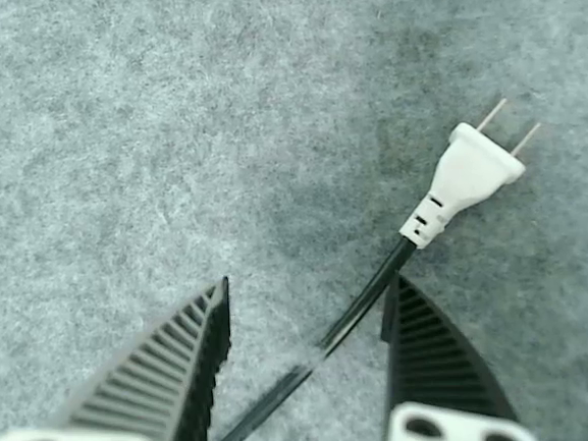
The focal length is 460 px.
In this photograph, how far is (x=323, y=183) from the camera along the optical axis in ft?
0.525

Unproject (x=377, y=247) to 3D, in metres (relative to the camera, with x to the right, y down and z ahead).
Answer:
(0.028, 0.009, 0.156)

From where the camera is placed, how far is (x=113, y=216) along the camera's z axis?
17.1 centimetres

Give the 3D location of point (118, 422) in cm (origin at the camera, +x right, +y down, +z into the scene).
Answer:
(-3.0, 3.4, 7.7)

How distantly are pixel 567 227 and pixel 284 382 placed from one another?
10.4cm

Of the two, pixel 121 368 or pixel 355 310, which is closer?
pixel 121 368

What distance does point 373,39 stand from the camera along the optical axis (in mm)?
161

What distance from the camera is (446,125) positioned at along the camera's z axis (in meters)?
0.155

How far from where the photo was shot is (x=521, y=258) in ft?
0.490

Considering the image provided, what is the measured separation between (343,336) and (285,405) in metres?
0.031

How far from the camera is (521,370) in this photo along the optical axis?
14.7cm

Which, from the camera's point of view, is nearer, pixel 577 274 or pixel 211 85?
pixel 577 274

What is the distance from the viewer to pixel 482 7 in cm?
15.6

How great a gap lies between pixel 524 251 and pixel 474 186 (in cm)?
2.8

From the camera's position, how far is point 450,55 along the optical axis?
0.156 meters

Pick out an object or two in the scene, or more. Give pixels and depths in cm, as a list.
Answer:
- white two-prong plug (467, 168): 14.1 cm

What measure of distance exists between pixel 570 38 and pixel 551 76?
0.55 inches

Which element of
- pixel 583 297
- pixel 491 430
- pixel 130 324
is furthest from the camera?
pixel 130 324
